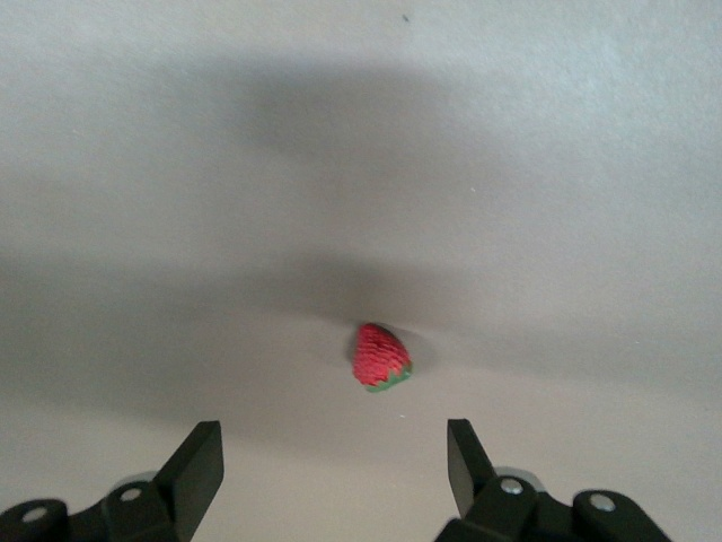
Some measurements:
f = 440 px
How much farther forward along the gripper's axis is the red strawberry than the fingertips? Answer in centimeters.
7.5 cm
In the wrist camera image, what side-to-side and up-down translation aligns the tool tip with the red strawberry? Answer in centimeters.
Right: 2.1 cm / up: 0.3 cm
